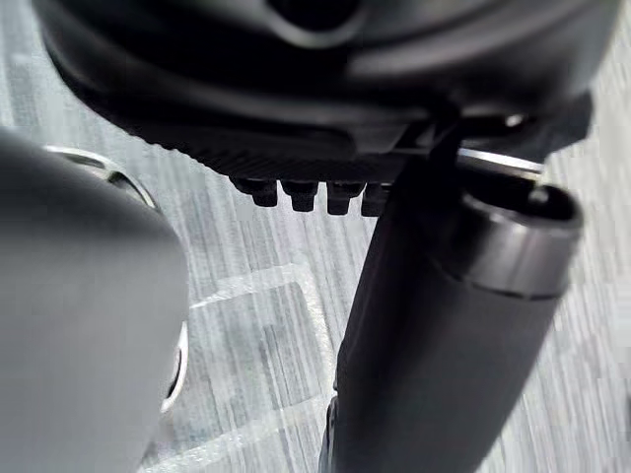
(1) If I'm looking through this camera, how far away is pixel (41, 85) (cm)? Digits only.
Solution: 44.2
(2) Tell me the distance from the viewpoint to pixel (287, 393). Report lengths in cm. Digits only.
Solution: 58.6
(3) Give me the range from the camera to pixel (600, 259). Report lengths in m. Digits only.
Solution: 1.075
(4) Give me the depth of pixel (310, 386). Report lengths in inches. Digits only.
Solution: 23.9
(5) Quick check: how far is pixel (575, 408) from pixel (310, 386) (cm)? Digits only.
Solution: 95.1
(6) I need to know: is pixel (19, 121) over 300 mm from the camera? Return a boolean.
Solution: true
